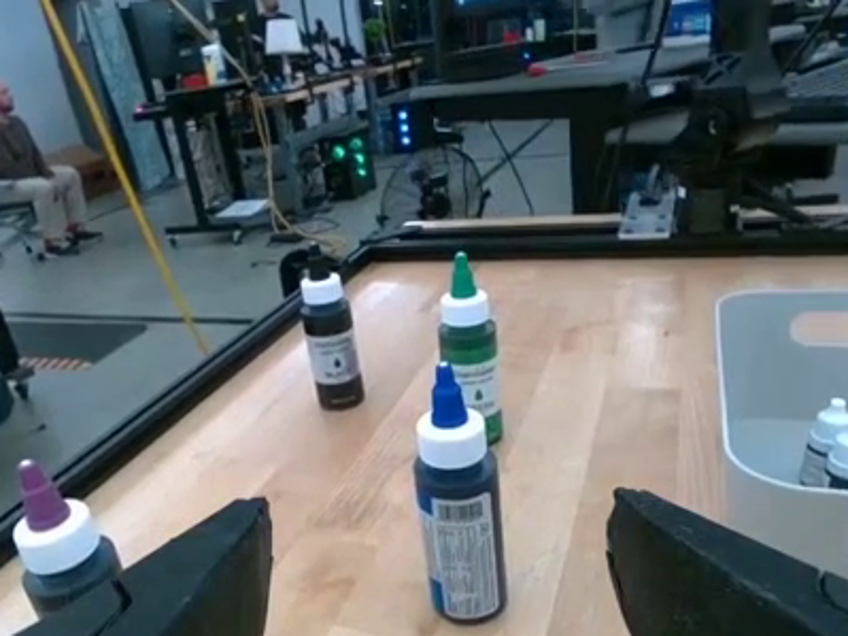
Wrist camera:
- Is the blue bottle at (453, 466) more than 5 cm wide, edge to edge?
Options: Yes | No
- No
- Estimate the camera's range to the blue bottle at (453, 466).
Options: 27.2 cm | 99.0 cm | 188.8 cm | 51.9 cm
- 27.2 cm
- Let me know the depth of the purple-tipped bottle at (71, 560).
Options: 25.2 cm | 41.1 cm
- 25.2 cm
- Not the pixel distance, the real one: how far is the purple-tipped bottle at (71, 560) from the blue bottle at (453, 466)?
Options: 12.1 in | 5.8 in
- 5.8 in
